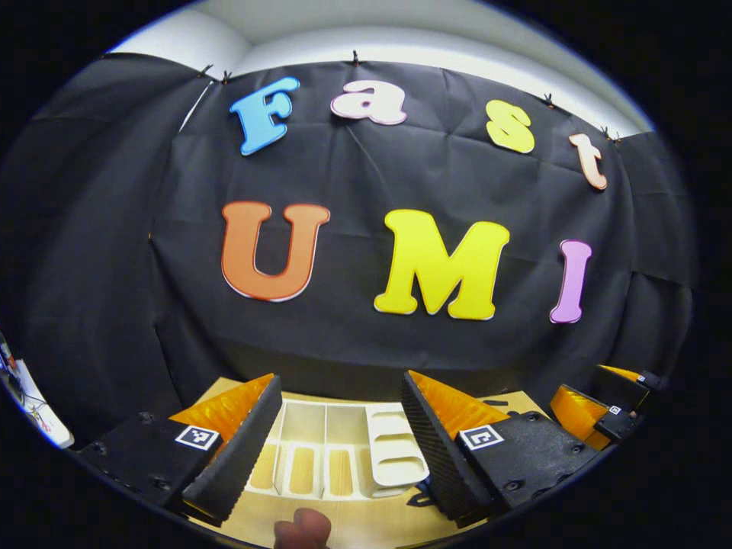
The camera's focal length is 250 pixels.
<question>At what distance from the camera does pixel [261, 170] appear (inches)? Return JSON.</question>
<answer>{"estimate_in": 20}</answer>
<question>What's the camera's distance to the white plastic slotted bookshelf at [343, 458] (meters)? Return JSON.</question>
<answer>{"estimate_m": 0.37}</answer>
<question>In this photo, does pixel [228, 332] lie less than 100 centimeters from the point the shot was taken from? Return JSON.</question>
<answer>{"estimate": true}</answer>
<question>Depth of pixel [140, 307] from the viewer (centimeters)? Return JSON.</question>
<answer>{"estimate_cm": 47}</answer>
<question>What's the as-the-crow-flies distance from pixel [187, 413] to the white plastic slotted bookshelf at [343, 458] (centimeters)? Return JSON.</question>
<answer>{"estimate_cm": 49}</answer>
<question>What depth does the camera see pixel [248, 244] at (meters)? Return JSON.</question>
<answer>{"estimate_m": 0.55}</answer>
